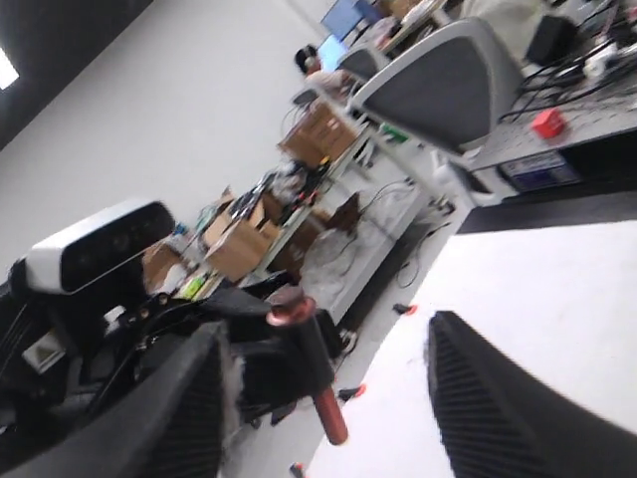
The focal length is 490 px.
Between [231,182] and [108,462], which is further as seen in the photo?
[231,182]

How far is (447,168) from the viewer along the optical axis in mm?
1564

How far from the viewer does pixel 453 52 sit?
1.17 metres

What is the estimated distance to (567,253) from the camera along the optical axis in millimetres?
628

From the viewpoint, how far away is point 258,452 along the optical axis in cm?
256.4

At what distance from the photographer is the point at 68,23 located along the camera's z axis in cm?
388.4

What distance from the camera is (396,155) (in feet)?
8.69

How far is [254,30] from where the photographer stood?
13.779 ft

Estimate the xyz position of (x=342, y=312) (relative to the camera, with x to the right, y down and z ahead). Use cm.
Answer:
(11.0, 50.0, 258.8)

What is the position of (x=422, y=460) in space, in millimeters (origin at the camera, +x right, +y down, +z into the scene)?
(120, 290, 587)

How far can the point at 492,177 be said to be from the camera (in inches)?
34.94

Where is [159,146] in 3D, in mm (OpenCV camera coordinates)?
(-1311, -573, 3954)

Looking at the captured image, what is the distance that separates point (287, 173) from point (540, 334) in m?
2.21

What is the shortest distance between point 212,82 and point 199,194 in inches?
37.60

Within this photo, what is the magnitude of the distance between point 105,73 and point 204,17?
939mm

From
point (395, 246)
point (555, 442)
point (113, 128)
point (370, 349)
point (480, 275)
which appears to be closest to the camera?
point (555, 442)

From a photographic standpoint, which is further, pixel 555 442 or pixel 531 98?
pixel 531 98

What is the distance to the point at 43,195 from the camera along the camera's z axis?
369.3cm

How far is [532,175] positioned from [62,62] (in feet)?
13.36

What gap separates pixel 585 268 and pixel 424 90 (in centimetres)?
82.3

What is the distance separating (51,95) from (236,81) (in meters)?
1.45

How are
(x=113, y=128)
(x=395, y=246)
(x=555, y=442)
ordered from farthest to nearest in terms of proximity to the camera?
(x=113, y=128), (x=395, y=246), (x=555, y=442)

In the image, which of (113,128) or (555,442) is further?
(113,128)
